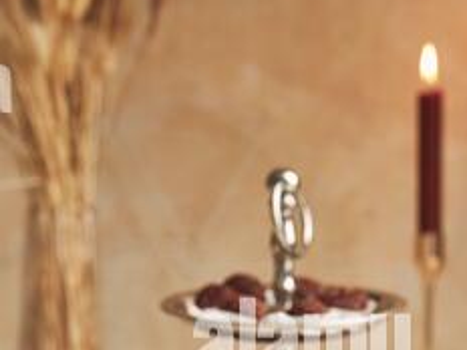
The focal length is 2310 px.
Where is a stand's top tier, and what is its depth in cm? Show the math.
Pixel: (284, 282)
Endpoints: (196, 328), (387, 292)
Size in pixels = √((387 - 196)² + (328 - 292)²) = 194 px
True size ≈ 11.5 cm
Distance = focal length · true size / size in pixels = 2310 · 11.5 / 194 = 136.9 cm
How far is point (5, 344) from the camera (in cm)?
175.9
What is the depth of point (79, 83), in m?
1.620
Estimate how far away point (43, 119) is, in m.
1.598
